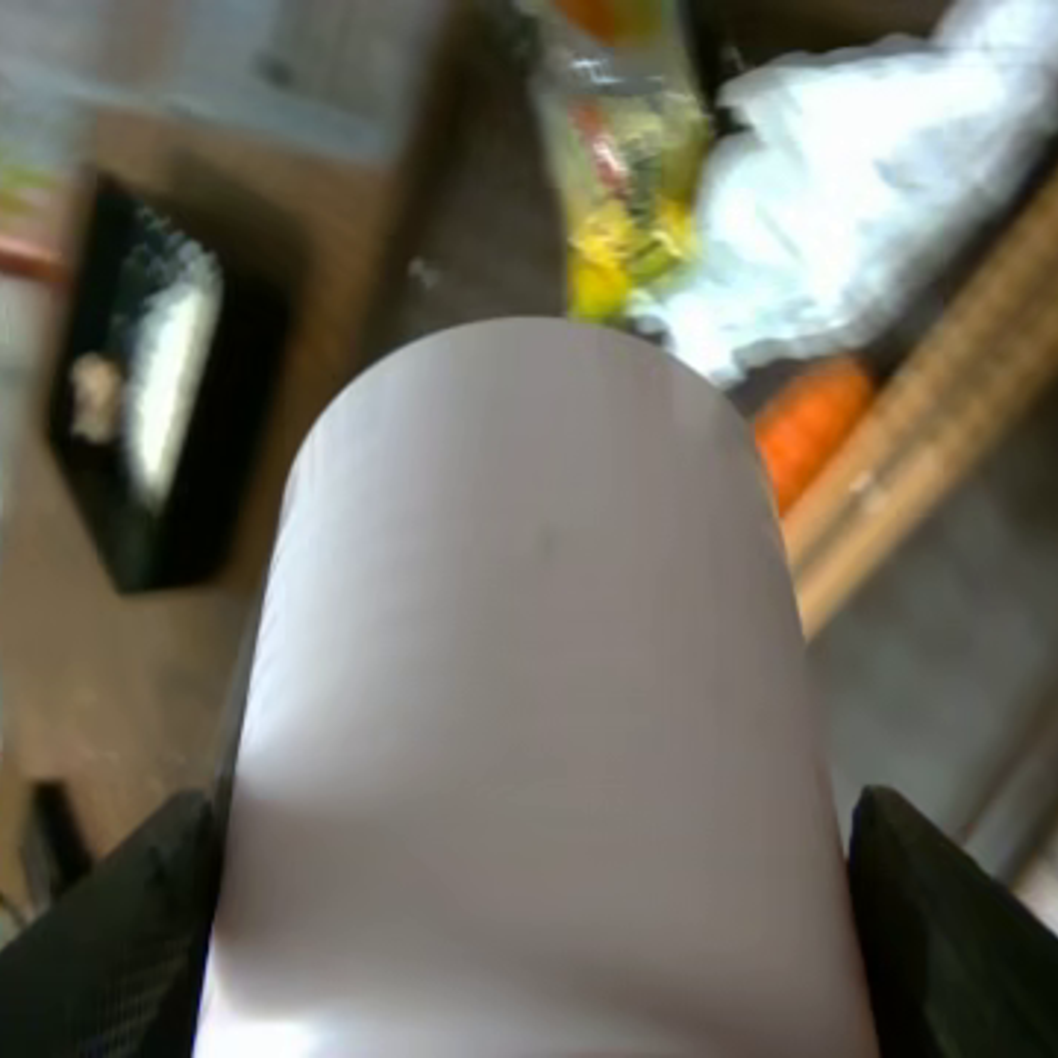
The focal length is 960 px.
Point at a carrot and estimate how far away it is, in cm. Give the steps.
Pixel: (806, 424)
Endpoints: (774, 403), (837, 452)
Size in the image = √((837 - 774)² + (452 - 403)²) = 80 px
Real size ≈ 1.8 cm
Depth = focal length × real size / size in the image = 960 × 1.8 / 80 = 21.6 cm
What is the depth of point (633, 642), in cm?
8.2
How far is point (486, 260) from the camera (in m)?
0.339
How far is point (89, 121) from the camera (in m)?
0.788
